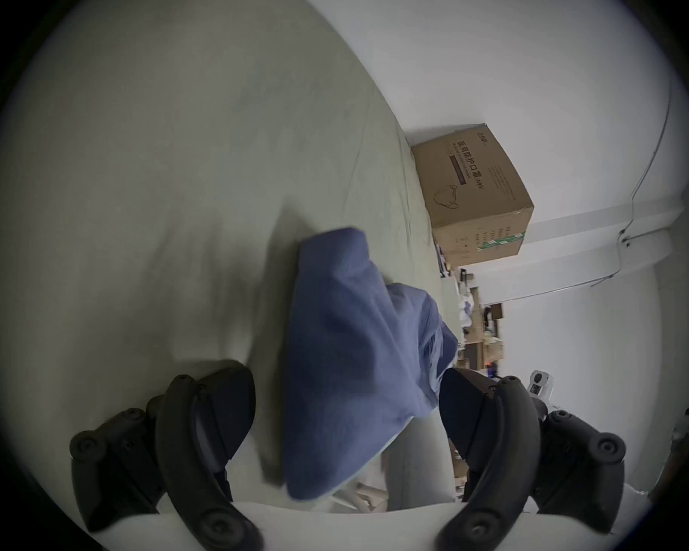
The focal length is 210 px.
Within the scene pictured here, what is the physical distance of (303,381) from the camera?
97mm

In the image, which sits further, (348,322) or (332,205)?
(332,205)

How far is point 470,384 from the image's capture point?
0.227 feet

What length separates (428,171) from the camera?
95.6 cm

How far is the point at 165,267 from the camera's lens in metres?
0.068

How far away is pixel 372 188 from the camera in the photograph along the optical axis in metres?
0.290

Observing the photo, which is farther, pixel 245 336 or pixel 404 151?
pixel 404 151

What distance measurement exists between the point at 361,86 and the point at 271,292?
603mm

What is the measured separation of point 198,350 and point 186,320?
0.014 metres

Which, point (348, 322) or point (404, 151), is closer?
point (348, 322)

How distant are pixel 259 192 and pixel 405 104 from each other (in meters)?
1.117

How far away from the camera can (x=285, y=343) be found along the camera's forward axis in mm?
120

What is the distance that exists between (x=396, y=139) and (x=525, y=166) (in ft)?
4.035

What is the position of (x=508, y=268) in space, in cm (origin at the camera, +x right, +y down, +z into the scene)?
(234.6, -10.0, 246.3)

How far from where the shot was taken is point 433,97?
0.751 meters

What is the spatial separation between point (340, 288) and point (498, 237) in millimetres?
1092

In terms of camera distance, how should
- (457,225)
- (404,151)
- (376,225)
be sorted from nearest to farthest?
(376,225), (404,151), (457,225)

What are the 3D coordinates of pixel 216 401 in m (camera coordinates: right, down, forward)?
(-0.049, 0.048, 0.063)

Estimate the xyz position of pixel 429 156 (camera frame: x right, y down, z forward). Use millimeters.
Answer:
(460, -644, 980)

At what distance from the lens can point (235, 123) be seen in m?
0.104

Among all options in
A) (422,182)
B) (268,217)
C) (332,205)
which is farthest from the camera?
(422,182)

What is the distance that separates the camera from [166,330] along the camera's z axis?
0.065 metres
